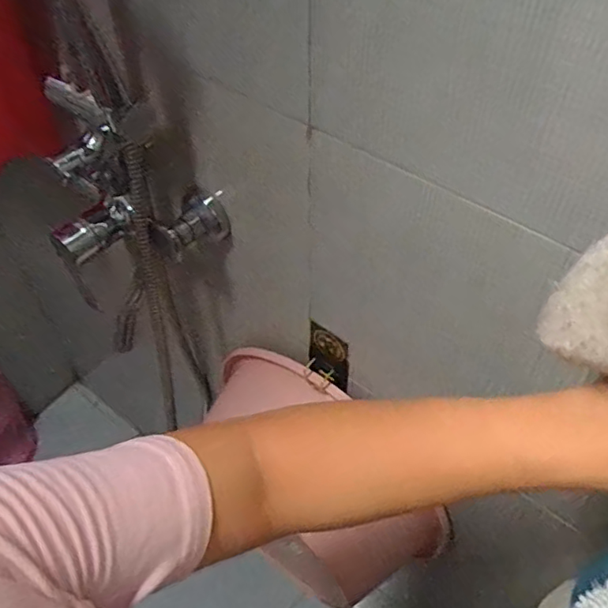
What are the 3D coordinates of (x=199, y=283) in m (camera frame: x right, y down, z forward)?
(-0.127, -0.024, 0.719)

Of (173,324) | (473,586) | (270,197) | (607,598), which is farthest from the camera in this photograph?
(473,586)

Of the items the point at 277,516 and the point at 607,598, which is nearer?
the point at 277,516

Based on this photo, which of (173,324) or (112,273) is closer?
(112,273)

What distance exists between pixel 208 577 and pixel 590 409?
1245 mm

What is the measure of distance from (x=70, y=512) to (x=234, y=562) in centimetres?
117.7

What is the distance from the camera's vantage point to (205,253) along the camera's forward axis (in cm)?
67.7

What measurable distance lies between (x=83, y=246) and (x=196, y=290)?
0.491ft

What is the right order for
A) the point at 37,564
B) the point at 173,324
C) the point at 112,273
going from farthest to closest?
the point at 173,324
the point at 112,273
the point at 37,564

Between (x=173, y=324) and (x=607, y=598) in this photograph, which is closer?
(x=607, y=598)

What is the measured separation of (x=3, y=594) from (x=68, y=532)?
0.039 m

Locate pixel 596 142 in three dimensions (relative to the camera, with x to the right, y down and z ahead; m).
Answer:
(0.164, -0.090, 0.333)

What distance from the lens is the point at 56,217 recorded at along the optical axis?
0.618 meters

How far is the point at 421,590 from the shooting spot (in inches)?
49.64

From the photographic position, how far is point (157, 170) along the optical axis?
60.9 centimetres

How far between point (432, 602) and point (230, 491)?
1.091 metres

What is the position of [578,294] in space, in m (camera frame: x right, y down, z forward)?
(0.135, -0.004, 0.292)

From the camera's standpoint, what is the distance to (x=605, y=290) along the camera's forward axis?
27.6 centimetres

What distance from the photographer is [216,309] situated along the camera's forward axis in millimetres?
753

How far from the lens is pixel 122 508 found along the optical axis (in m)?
0.286

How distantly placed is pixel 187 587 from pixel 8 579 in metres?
1.231

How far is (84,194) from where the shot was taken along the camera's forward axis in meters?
0.599

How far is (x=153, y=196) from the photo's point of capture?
0.648m
